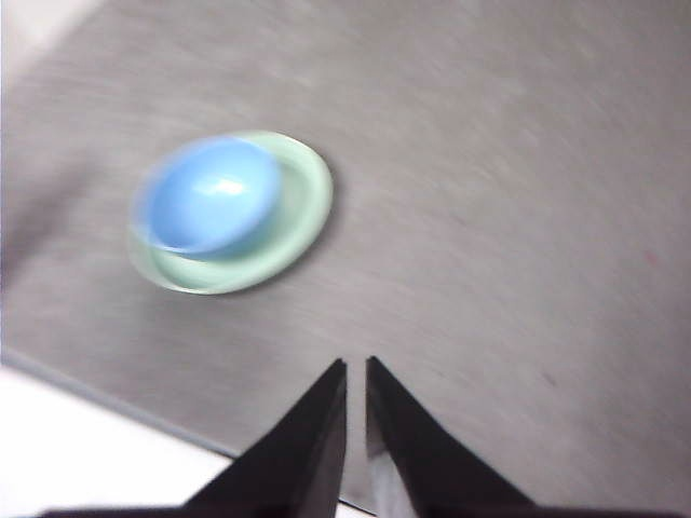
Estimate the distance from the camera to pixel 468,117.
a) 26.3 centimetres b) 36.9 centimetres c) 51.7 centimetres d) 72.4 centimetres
c
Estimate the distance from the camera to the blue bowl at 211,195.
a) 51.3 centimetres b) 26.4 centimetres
a
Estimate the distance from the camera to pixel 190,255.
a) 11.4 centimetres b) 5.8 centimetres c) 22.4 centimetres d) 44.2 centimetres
d
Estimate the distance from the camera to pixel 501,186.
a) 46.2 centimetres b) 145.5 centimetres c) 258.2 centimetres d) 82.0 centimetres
a
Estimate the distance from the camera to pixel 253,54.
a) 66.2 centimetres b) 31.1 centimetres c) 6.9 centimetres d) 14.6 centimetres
a
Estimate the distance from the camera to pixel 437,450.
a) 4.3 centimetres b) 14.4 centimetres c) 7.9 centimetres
c
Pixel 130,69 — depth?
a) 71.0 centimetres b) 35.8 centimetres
a
